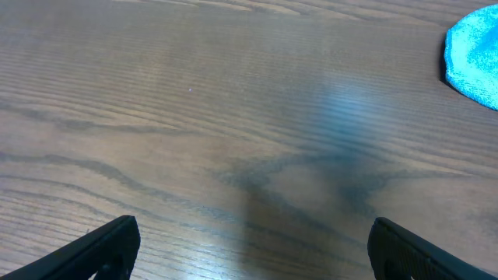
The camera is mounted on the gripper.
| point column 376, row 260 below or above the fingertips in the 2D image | below |
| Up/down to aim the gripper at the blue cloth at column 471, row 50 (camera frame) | up |
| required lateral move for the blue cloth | right |
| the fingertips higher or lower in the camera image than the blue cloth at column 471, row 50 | lower |
